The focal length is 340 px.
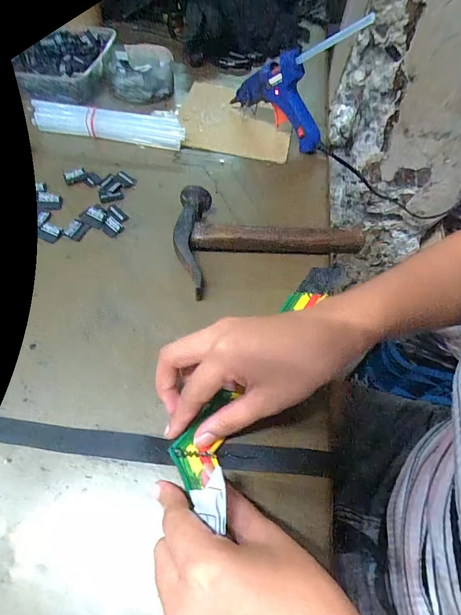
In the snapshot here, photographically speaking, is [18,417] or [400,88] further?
[400,88]

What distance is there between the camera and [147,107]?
49.8 cm

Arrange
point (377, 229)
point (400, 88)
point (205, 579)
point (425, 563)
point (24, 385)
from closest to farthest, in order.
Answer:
point (205, 579)
point (425, 563)
point (24, 385)
point (400, 88)
point (377, 229)

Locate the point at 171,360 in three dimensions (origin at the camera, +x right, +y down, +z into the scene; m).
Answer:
(-0.039, 0.035, 0.227)

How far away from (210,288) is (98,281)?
0.338ft

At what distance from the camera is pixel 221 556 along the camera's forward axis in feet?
0.497

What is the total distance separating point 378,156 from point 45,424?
49.2 cm

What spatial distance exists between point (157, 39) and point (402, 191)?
0.551 meters

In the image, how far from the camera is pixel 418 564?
0.742 ft

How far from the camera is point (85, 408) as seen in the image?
0.251 metres

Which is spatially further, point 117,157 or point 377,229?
point 377,229

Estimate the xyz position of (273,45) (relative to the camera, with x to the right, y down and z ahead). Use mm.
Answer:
(84, -514, 668)

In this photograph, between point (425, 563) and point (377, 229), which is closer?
point (425, 563)

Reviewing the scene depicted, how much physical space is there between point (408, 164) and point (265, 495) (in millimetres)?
452

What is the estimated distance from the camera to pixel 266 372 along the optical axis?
0.669 feet

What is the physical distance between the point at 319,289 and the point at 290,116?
0.254m

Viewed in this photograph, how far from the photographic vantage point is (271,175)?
422 millimetres

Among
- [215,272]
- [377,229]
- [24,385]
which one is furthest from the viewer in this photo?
[377,229]

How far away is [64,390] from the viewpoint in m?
0.256

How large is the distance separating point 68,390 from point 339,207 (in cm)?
47.6

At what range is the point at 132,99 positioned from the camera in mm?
493

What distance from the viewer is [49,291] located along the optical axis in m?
0.306

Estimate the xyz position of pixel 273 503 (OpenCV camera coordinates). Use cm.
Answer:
(2.8, 12.9, 22.4)
